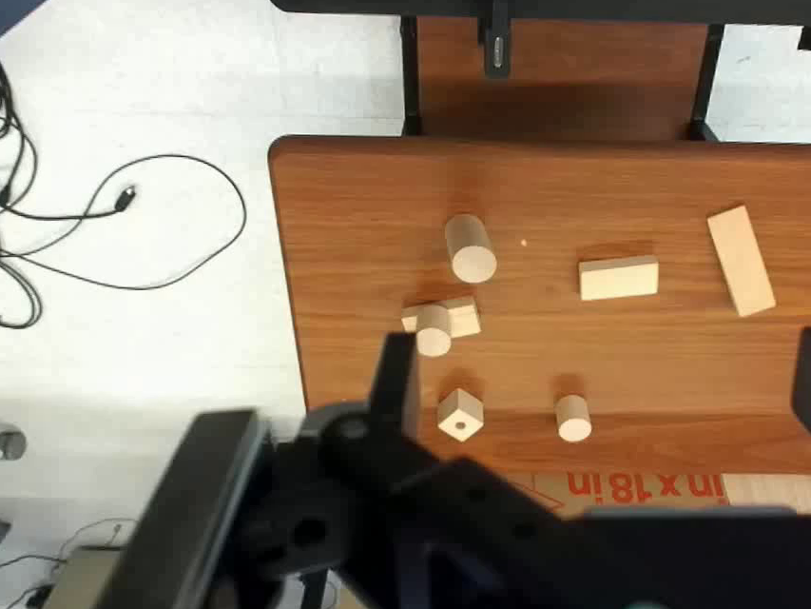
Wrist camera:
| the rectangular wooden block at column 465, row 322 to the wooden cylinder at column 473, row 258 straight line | 3 inches. |
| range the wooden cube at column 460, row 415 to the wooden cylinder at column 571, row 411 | 4 inches. |
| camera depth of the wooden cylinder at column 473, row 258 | 20 inches. |
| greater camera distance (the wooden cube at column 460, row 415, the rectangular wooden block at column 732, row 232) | The wooden cube. |
